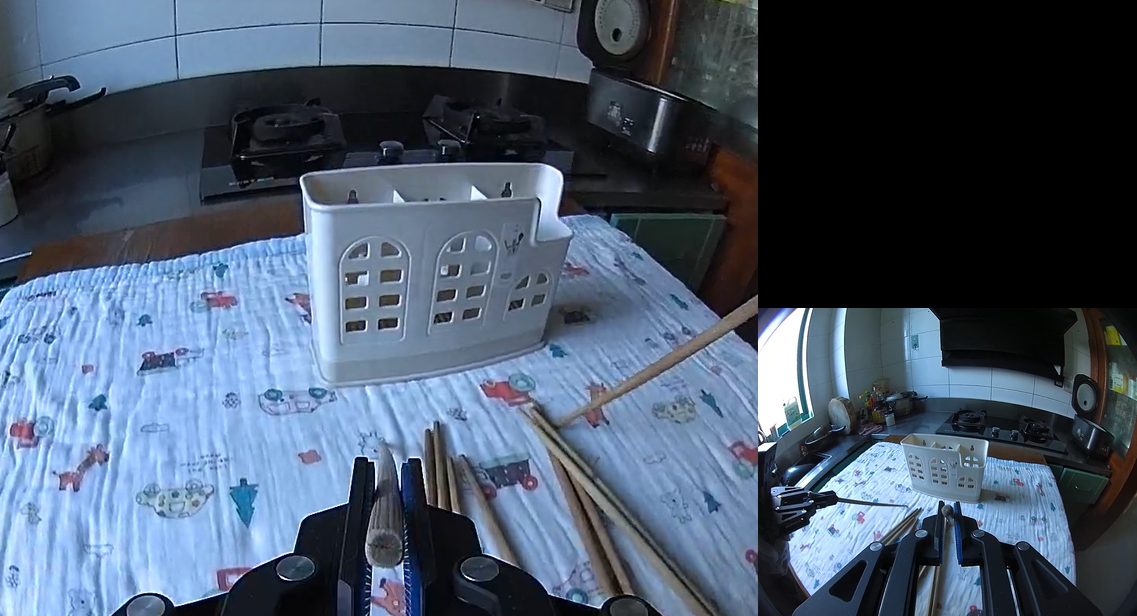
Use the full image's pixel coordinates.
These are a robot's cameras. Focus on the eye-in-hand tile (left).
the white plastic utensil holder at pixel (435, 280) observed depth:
32cm
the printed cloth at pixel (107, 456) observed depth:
29cm
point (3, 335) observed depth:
38cm
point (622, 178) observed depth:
88cm
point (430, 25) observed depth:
104cm
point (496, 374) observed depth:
37cm
